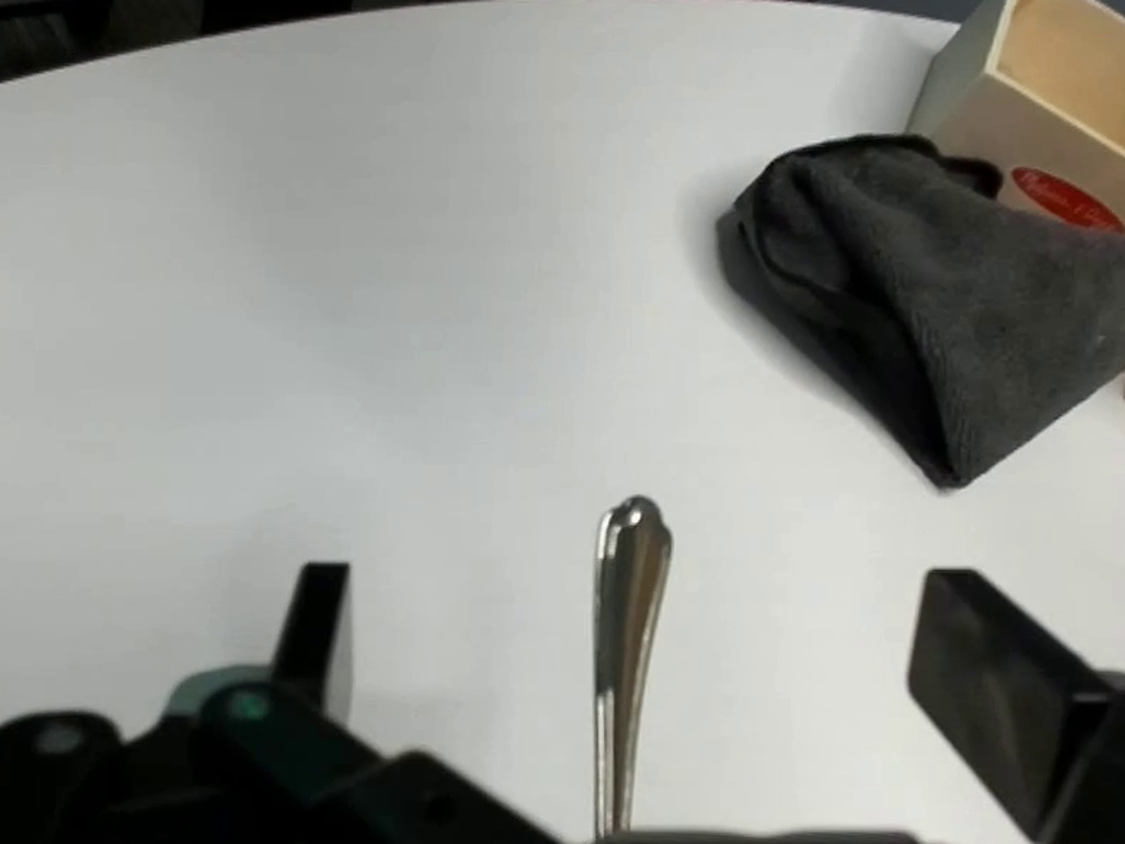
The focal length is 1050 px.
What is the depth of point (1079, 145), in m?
0.44
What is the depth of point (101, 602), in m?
0.26
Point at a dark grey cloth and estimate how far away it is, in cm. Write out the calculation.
Location: (975, 306)
Edges: (829, 142), (1076, 402)
Apparent span = sqrt((1076 - 829)^2 + (402 - 142)^2) = 359 px
True span: about 13.6 cm
Distance from the camera = focal length * true span / apparent span = 1050 * 13.6 / 359 = 39.8 cm
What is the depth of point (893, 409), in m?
0.39
